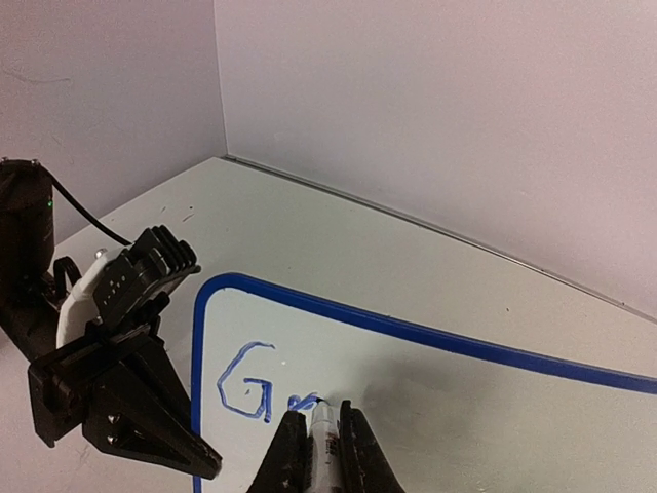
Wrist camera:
> Which is at less depth: the spot at (119, 450) or the spot at (378, 172)?
The spot at (119, 450)
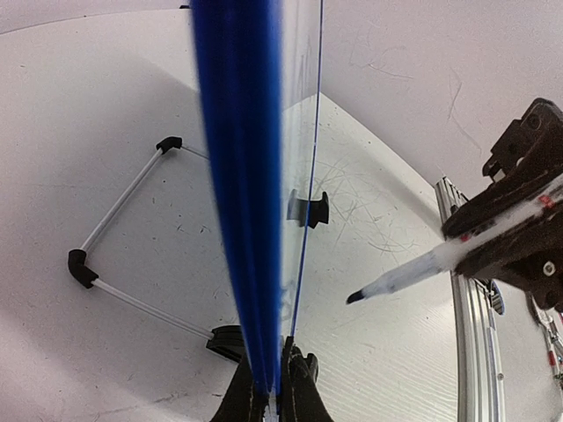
> Which is at less depth: the spot at (495, 208) or the spot at (205, 215)?
The spot at (495, 208)
